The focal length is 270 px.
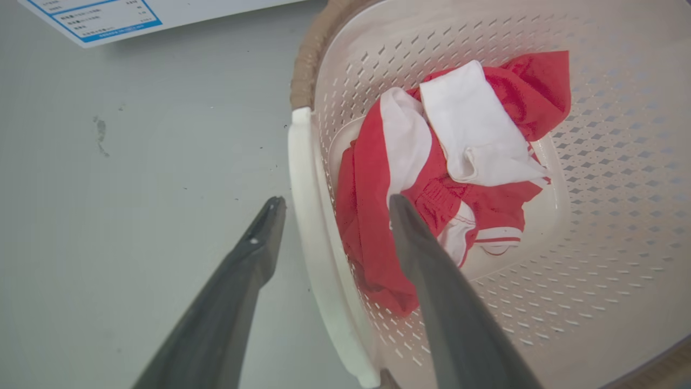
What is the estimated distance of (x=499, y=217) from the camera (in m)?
0.260

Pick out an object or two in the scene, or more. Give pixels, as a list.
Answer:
- blue-edged label (91,19)

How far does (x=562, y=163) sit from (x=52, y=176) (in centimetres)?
55.5

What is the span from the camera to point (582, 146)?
0.903 feet

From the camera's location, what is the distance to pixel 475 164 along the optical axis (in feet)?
0.761

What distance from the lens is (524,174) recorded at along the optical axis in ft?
0.800

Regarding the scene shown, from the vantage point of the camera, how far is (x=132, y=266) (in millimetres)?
258

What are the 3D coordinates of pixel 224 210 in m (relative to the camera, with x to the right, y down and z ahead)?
(-0.125, 0.025, 0.273)

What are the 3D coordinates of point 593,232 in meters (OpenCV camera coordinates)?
(0.261, 0.050, 0.271)

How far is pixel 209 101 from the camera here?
279mm

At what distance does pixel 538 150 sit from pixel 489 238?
13.0cm

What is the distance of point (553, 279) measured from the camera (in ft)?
0.837

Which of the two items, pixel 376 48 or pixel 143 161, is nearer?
pixel 376 48

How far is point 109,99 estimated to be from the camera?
0.272 meters

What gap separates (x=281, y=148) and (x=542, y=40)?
0.264 m

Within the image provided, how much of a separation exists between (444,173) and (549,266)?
15.9 centimetres

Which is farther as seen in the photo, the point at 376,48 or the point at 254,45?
the point at 254,45
